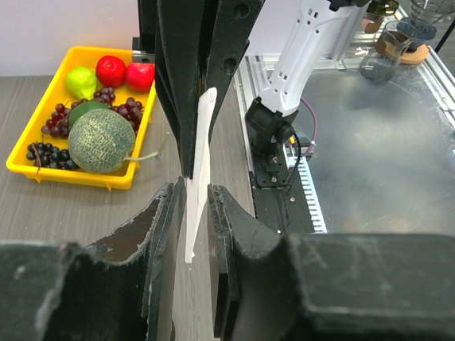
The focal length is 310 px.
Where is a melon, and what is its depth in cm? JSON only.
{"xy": [102, 136], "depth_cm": 52.9}
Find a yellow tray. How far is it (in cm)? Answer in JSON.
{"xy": [86, 56], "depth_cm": 79.8}
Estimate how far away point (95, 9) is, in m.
0.727
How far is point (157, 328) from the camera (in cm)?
7.5
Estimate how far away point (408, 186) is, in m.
0.643
